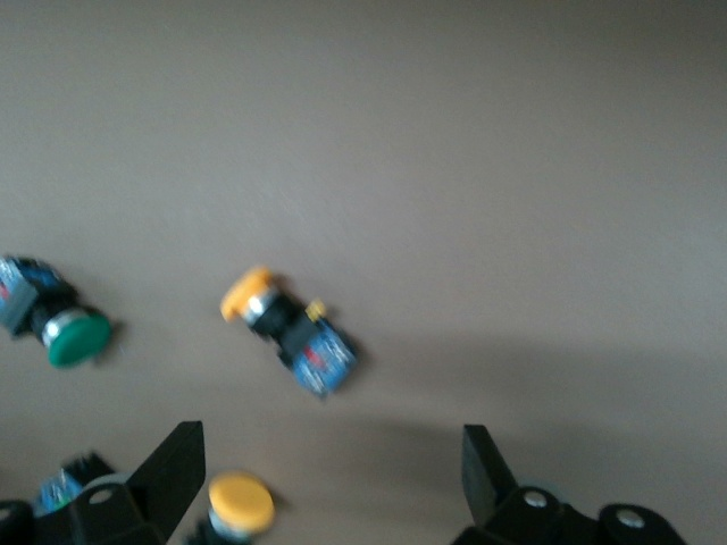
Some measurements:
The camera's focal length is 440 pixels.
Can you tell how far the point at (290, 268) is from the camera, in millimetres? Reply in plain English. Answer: From the lens, the point at (290, 268) is about 278 mm away.
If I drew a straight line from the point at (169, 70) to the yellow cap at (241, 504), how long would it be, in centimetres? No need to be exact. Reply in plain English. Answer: Between the point at (169, 70) and the yellow cap at (241, 504), the distance is 28 cm.
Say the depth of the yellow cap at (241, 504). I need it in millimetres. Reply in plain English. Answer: The yellow cap at (241, 504) has a depth from the camera of 254 mm.
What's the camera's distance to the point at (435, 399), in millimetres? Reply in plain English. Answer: The distance between the lens and the point at (435, 399) is 268 mm.
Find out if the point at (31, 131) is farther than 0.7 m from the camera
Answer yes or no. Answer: No
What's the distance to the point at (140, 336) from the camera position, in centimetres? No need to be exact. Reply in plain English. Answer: From the lens, the point at (140, 336) is about 29 cm away.
